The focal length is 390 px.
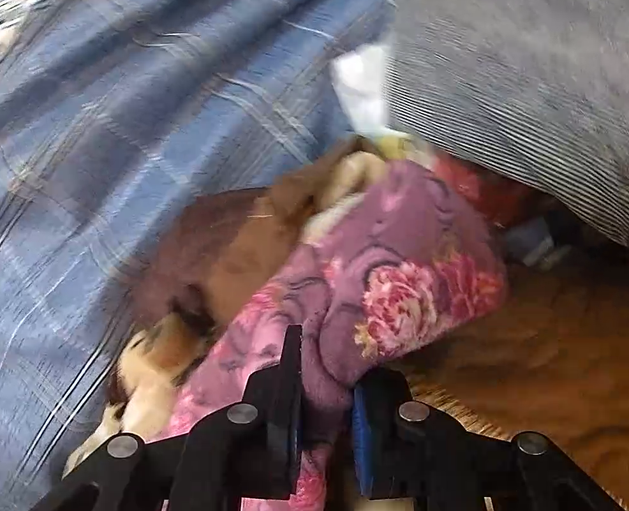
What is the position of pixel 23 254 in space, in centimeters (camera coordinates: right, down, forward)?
(-23.6, 0.3, 25.5)

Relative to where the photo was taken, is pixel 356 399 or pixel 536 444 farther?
pixel 356 399

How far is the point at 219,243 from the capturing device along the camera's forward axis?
209 millimetres

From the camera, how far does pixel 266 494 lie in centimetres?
6.6

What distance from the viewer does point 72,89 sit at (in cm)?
23.0

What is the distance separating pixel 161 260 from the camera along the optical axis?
0.24m

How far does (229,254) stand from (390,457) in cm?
14.9

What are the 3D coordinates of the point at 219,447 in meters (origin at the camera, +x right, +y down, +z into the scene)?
(-0.018, 0.036, 0.066)

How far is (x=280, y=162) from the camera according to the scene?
10.50 inches

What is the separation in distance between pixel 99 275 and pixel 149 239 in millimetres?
51

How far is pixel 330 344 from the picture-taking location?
0.311 ft

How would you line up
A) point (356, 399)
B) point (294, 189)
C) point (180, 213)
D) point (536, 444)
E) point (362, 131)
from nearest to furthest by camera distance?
point (536, 444) → point (356, 399) → point (294, 189) → point (362, 131) → point (180, 213)

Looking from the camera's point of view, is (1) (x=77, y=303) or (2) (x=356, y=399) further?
(1) (x=77, y=303)

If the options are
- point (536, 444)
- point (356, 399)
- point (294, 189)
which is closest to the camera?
point (536, 444)

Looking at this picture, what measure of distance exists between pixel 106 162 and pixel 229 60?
0.12 m

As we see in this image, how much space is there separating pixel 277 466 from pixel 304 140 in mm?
235

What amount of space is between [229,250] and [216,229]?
2.4cm

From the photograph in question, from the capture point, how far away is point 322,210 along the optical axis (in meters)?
0.18

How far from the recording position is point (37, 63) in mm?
214

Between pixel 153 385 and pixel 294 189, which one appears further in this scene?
pixel 153 385

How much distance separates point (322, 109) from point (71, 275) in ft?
0.76

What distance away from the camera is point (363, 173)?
185 millimetres

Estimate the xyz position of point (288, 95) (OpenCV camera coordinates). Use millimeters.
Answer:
(-20, -119, 275)
